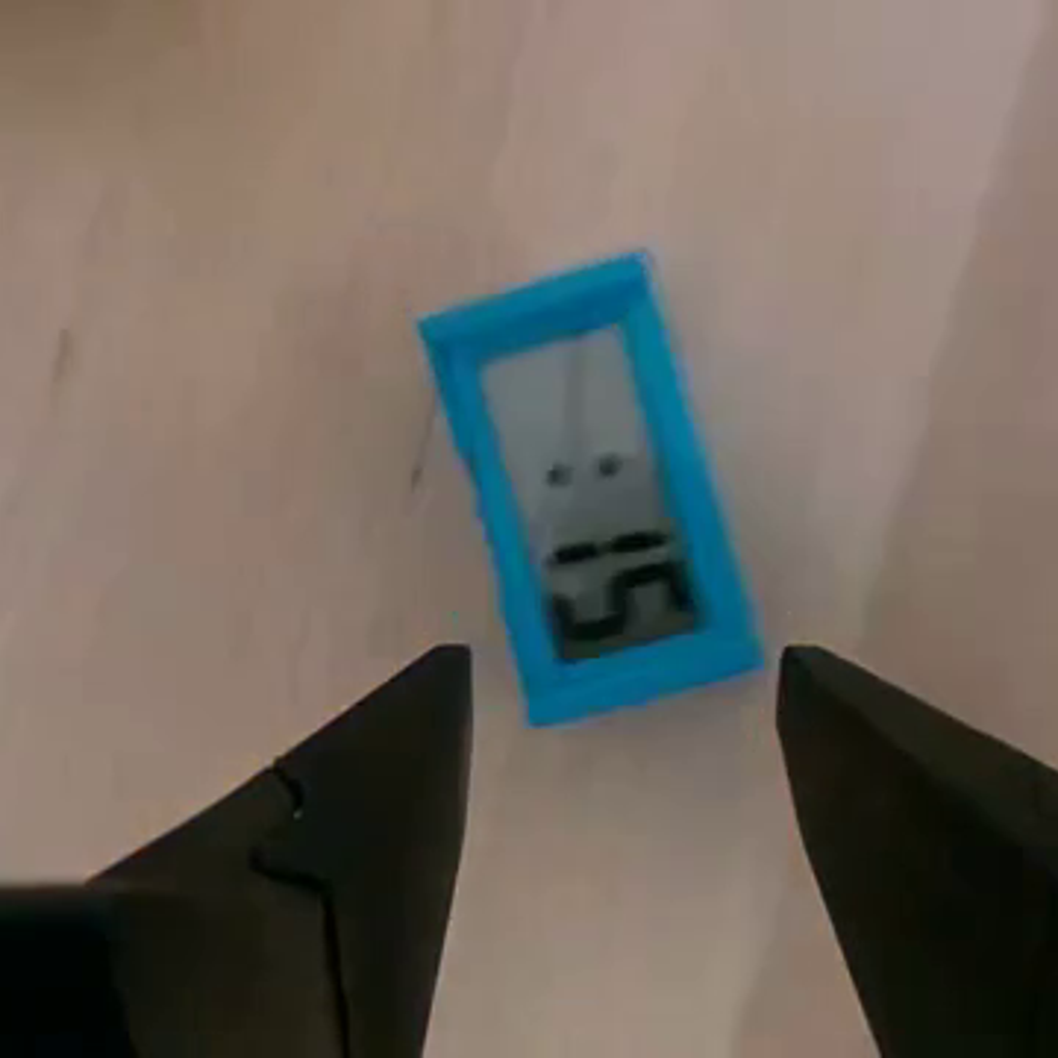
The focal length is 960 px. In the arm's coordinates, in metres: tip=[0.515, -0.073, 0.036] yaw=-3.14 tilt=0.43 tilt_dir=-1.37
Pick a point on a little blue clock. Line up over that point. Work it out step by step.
Little blue clock: at (589, 530)
Where the gripper would land: (640, 665)
Gap right in the image ≈ -0.008 m
Gap up in the image ≈ 0.019 m
Image right, in the arm's axes = (cos(yaw), sin(yaw)) = (cos(-3.14), sin(-3.14)) = (-1.000, -0.002)
Image up, in the arm's axes = (-sin(yaw), cos(yaw)) = (0.002, -1.000)
Move = gap right · image right + gap up · image up = -0.008 · (-1.000, -0.002) + 0.019 · (0.002, -1.000) = (0.008, -0.019) m
Target = tip + move = (0.515, -0.073) + (0.008, -0.019) = (0.523, -0.092) m
Length of the move = √(0.008² + (-0.019)²) = 0.021 m
Lined up already (within 0.02 m)? 0.021 ≥ 0.02, so no
